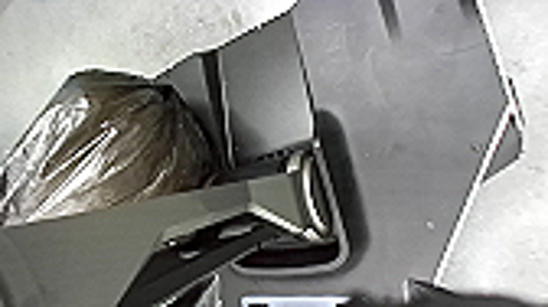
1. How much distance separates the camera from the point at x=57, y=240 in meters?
0.151m or so.
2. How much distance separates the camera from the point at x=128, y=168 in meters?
0.380m or so.
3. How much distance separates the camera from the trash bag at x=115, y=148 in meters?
0.375m or so.
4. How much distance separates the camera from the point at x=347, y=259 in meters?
0.415m or so.
